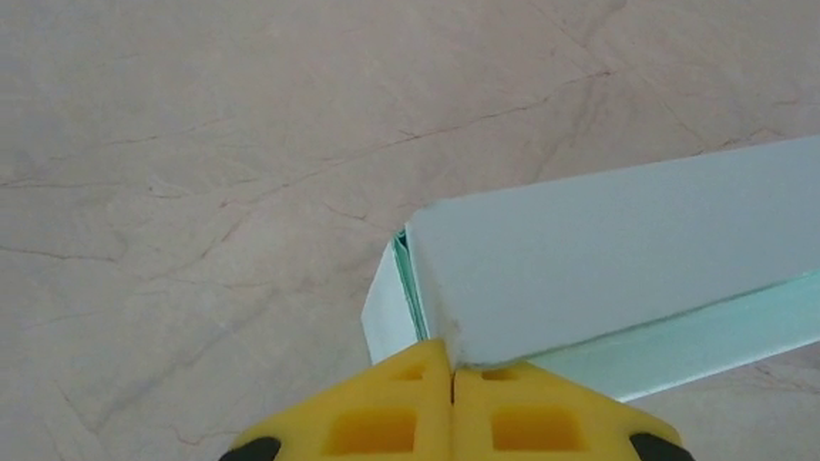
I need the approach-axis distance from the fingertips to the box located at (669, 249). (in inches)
0.6 in or so.

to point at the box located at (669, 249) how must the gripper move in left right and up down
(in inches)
You'd go 1.6 in right and 0.6 in up.

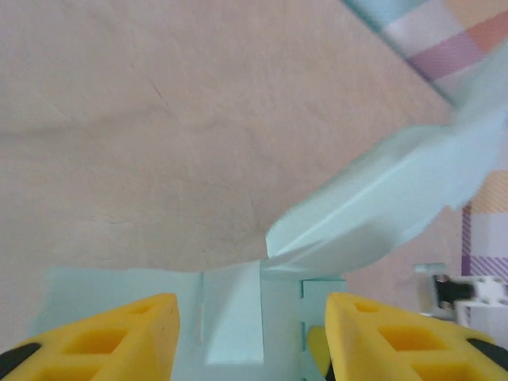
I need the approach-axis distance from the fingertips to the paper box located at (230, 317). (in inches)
1.7 in or so.

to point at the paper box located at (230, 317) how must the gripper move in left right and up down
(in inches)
You'd go 0.4 in left and 2.0 in down.

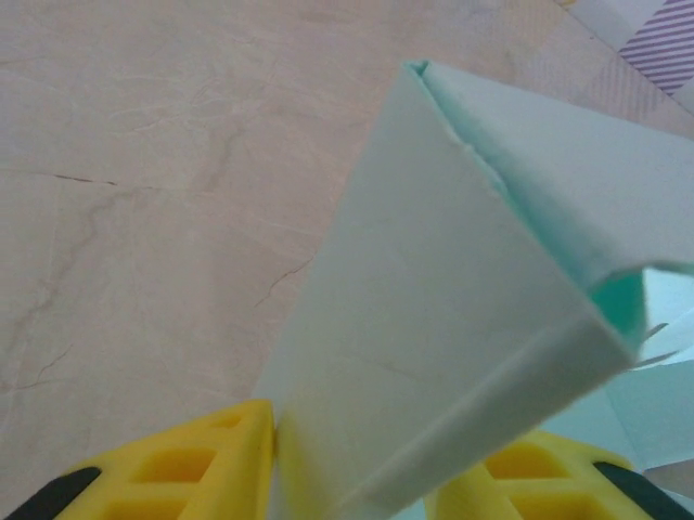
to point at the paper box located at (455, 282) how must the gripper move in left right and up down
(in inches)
You'd go 0.5 in right and 1.9 in up.

